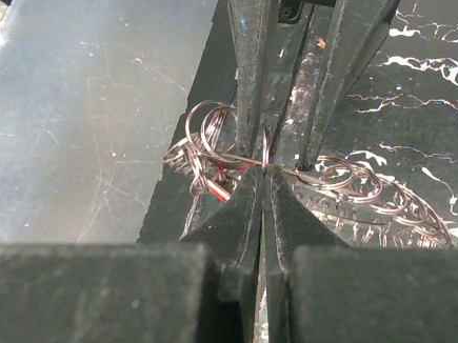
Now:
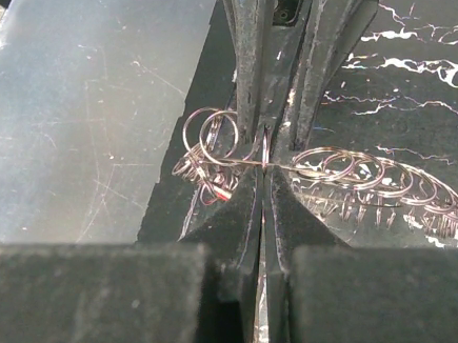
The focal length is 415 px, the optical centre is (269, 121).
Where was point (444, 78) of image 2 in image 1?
[447, 76]
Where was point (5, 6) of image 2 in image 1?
[8, 3]
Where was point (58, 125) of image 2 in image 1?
[60, 122]
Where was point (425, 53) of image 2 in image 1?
[429, 51]
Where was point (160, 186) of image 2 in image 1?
[162, 184]
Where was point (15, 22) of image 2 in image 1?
[17, 19]
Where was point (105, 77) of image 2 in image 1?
[108, 74]
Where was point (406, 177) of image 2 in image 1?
moved
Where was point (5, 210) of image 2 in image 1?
[8, 207]
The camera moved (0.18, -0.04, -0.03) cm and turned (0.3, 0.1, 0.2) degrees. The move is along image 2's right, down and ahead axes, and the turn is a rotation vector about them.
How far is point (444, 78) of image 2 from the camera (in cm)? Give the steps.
Match in image 1: (447, 76)
Lens distortion: small
Corrected for the turn = (447, 76) rotated by (-0.3, -0.1, -0.2) degrees = (446, 78)
Shift in x = 446 - 444 = 2 px, too small to triangulate
Depth by eye ≈ 40.7 cm
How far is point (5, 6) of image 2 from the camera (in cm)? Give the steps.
Match in image 1: (8, 3)
Lens distortion: small
Corrected for the turn = (8, 3) rotated by (-0.3, -0.1, -0.2) degrees = (7, 6)
Shift in x = 7 - 5 = 2 px, too small to triangulate
Depth by eye ≈ 66.1 cm
